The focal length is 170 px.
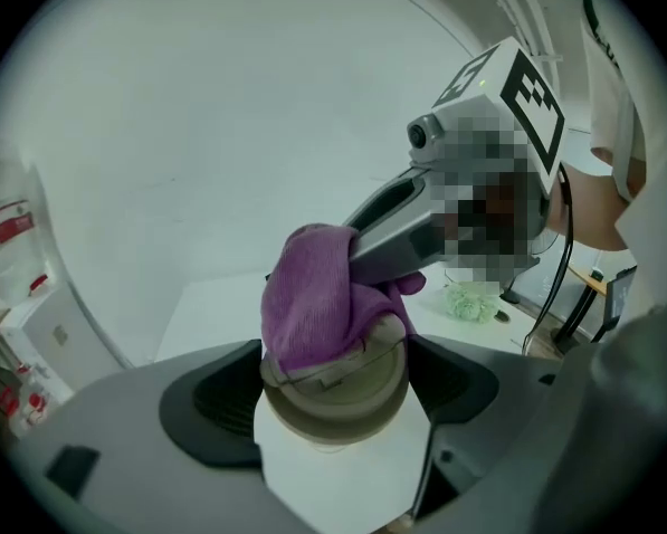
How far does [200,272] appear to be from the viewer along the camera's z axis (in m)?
0.46

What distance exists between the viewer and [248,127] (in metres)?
0.35

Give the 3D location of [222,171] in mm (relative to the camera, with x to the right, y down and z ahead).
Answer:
(-309, -262, 380)

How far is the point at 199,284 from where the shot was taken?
0.43m

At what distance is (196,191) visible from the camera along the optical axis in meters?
0.37

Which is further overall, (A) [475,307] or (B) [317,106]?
(B) [317,106]

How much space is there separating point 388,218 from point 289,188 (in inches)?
18.20

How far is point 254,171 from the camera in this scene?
414 millimetres

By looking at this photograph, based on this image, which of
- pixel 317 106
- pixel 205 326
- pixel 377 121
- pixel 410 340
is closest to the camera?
pixel 410 340

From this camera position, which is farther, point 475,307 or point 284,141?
point 284,141

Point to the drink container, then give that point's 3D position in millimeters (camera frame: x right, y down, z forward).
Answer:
(332, 392), at (-1, 60, 70)

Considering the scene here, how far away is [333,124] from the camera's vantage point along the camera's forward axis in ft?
1.41

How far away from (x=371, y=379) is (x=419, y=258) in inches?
2.55

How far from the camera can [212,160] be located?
0.35 m

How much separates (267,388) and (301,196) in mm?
518

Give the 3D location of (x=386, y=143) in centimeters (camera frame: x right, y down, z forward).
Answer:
(19.0, -44.9, 51.1)

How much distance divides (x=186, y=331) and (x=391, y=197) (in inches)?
17.04

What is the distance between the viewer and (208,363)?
0.138 feet
